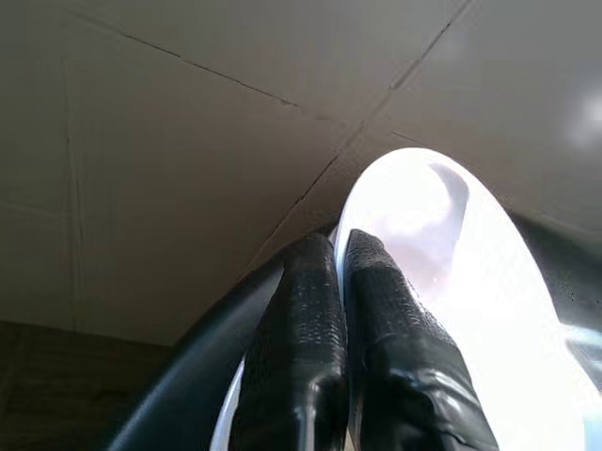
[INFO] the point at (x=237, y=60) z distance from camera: 21.7 centimetres
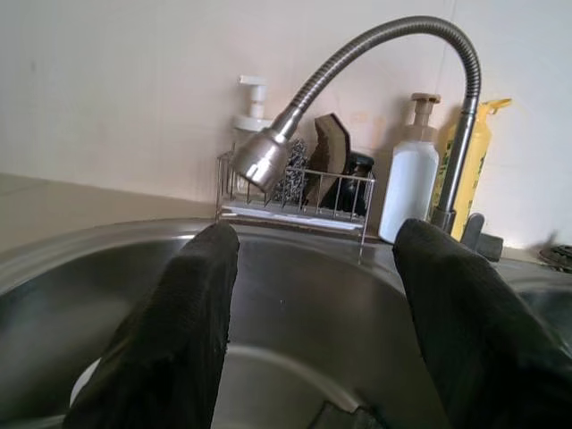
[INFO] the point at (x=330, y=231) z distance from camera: 46.7 centimetres
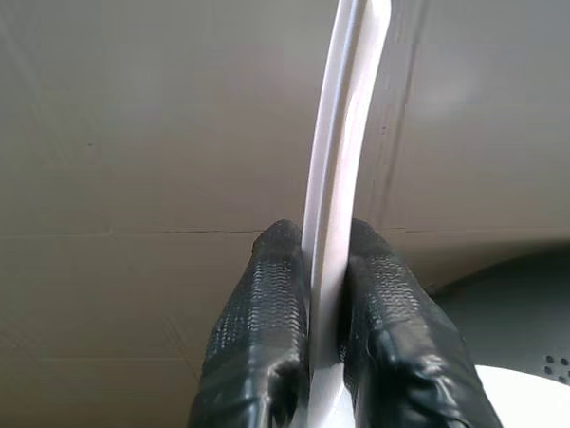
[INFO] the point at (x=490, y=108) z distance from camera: 19.2 centimetres
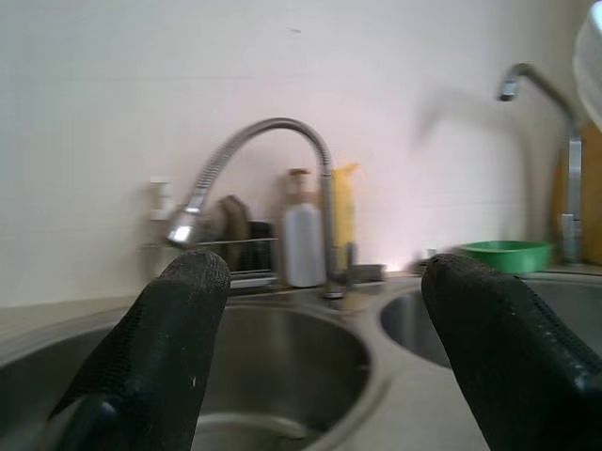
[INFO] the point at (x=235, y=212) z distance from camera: 55.8 centimetres
